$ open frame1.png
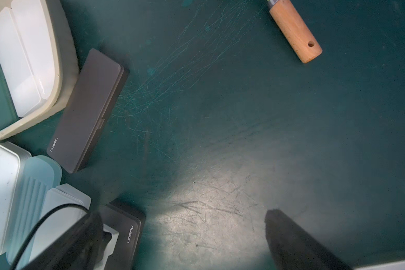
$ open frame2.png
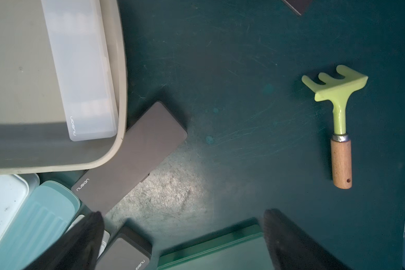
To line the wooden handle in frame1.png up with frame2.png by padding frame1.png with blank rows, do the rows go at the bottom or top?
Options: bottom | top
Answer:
top
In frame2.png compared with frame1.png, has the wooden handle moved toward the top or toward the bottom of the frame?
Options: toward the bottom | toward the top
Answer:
toward the bottom
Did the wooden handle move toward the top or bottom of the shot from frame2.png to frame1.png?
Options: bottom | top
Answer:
top
